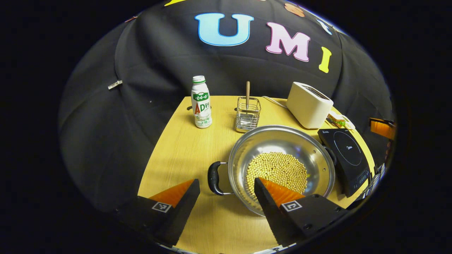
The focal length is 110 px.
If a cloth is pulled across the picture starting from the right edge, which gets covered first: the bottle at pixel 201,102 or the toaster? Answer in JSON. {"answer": "the toaster"}
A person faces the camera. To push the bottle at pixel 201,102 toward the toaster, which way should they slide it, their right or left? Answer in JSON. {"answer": "left"}
